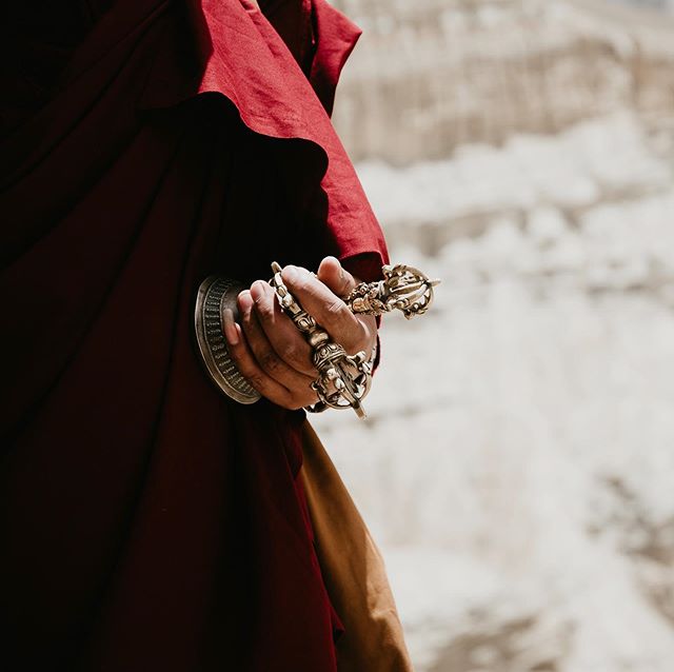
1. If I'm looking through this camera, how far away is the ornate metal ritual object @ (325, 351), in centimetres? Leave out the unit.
98.8
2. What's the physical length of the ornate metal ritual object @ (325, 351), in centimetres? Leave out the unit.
17.0
